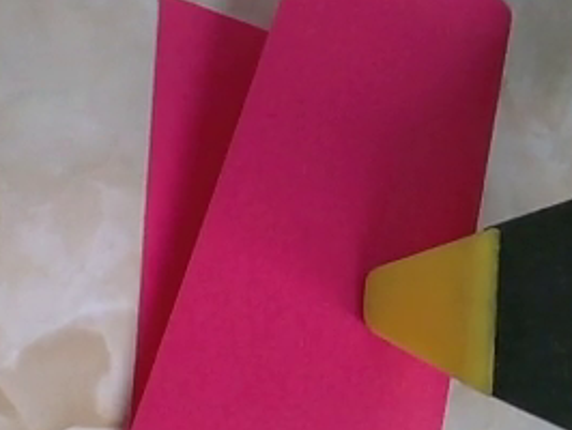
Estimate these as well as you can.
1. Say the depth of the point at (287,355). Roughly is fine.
22 centimetres
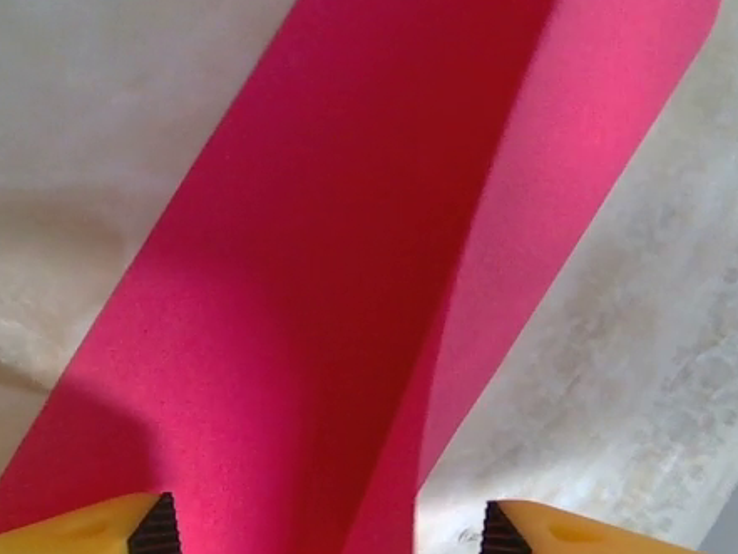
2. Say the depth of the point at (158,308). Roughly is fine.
8 centimetres
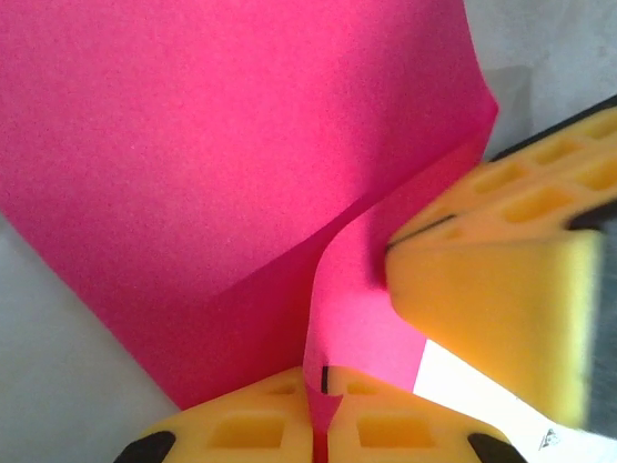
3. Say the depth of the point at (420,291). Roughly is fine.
9 centimetres
